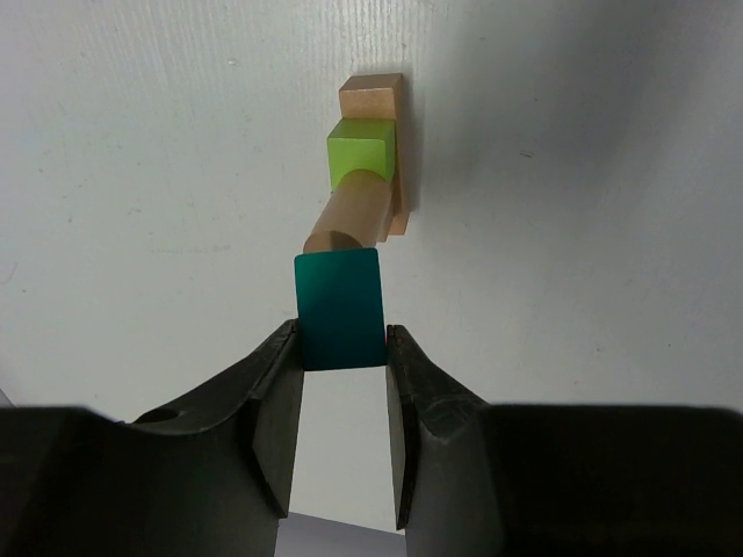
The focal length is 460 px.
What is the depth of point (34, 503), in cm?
3.3
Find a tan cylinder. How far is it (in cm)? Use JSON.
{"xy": [352, 221], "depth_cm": 16.6}
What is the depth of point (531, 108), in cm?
21.1
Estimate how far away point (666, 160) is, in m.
0.212
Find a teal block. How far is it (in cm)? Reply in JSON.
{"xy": [339, 283], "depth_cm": 14.2}
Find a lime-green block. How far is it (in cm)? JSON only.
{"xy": [360, 144], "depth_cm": 18.7}
